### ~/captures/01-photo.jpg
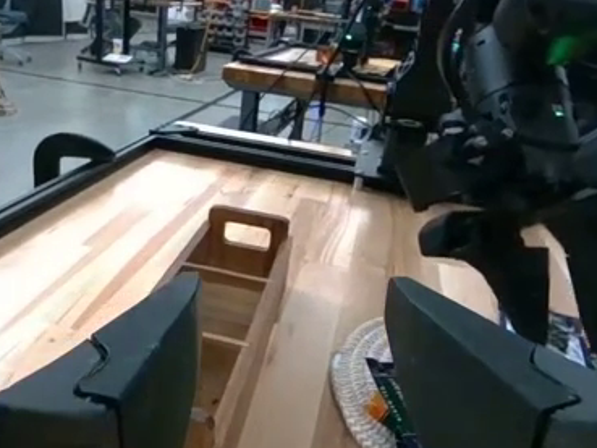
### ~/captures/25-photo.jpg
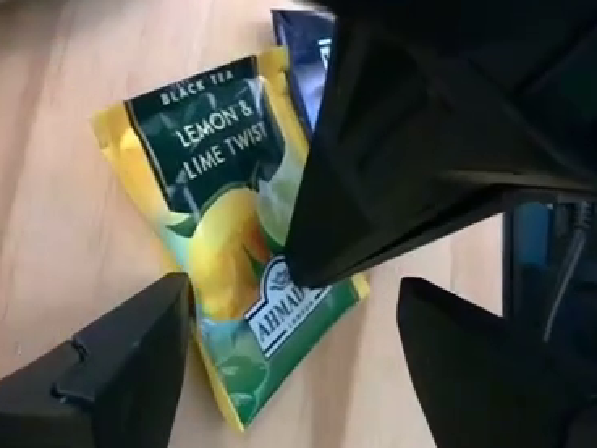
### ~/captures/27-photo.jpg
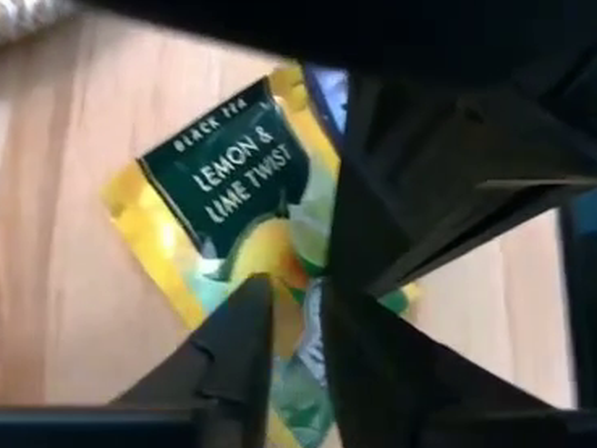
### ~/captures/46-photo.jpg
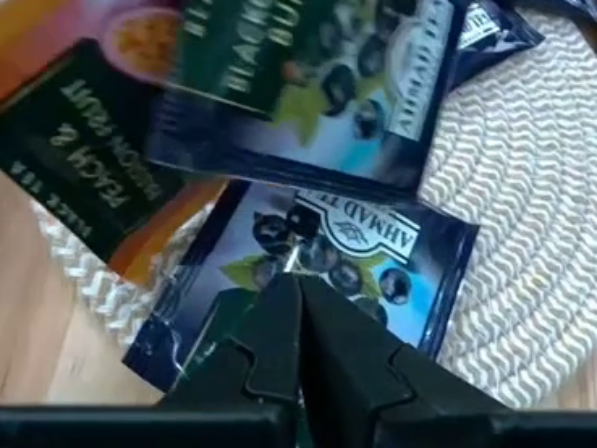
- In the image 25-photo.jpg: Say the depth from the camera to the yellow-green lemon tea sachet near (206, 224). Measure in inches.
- ~4.2 inches
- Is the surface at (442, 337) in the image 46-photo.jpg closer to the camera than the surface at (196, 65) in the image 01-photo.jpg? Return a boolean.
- True
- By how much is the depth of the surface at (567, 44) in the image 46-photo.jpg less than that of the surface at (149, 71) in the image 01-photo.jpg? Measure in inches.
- 192.2 inches
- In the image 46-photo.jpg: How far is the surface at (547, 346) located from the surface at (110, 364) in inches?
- ~4.6 inches
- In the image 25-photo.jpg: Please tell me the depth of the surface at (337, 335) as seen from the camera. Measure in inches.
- ~5.7 inches
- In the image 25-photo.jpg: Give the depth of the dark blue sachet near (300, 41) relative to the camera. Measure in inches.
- ~5.1 inches
